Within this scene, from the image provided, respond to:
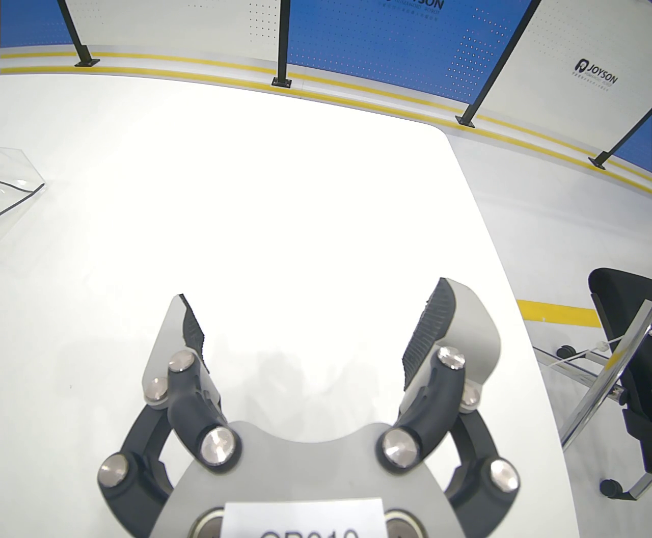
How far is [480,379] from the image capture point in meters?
0.080

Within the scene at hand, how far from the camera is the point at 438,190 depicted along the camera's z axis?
1.155ft

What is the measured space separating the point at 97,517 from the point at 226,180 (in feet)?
0.988

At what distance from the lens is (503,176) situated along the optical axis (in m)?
1.692

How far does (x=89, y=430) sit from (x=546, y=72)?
267.9 centimetres

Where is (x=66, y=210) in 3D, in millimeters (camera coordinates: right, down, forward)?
(-257, -61, 238)

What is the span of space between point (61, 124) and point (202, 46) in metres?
2.029

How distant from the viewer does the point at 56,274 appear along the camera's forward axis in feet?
0.654

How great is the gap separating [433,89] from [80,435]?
2393mm

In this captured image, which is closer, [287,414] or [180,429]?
[180,429]

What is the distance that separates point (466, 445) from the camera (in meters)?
0.074

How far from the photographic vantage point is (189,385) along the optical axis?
73 mm

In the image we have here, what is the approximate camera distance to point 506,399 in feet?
0.634

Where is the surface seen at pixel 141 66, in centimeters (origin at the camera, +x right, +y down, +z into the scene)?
(-125.7, -145.5, 162.4)

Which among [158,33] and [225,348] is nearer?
[225,348]

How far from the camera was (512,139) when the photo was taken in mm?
1910

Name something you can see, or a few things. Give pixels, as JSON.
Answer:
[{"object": "black office chair", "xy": [624, 326]}, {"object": "black tie", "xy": [37, 190]}]

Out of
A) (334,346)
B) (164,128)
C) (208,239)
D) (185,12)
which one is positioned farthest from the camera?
(185,12)
